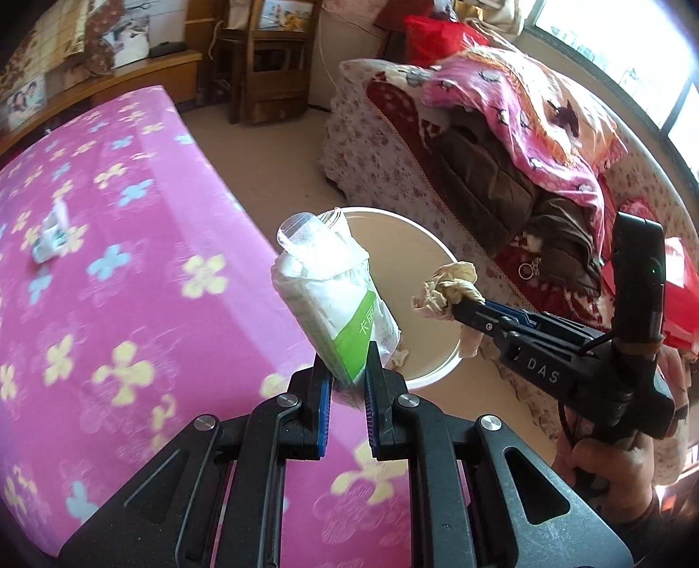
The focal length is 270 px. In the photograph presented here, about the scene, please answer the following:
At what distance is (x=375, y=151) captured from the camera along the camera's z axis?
68.5 cm

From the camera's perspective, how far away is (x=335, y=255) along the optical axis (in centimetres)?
9.0

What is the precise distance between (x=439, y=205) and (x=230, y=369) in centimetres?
58.3

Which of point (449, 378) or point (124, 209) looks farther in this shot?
point (449, 378)

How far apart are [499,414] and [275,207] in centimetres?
97.0

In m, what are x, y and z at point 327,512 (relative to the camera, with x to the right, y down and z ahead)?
(-0.011, 0.133, 0.116)

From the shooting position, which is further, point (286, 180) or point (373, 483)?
point (286, 180)

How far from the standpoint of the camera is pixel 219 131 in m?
1.036

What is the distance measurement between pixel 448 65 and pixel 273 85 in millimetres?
911

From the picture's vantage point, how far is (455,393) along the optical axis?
0.657m

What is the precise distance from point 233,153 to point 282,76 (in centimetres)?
46.8

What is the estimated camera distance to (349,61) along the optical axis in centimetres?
60.0

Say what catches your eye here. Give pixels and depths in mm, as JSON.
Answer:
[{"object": "sofa", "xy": [393, 166], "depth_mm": 657}, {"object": "pink flowered bed", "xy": [131, 262], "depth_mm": 165}]

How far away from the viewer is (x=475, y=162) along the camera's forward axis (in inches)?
18.02

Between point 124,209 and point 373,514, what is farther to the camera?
point 124,209

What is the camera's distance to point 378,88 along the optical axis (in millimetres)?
527

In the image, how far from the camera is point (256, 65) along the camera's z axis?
96.8 centimetres

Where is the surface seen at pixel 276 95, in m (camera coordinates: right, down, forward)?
(-0.337, -0.917, 1.032)
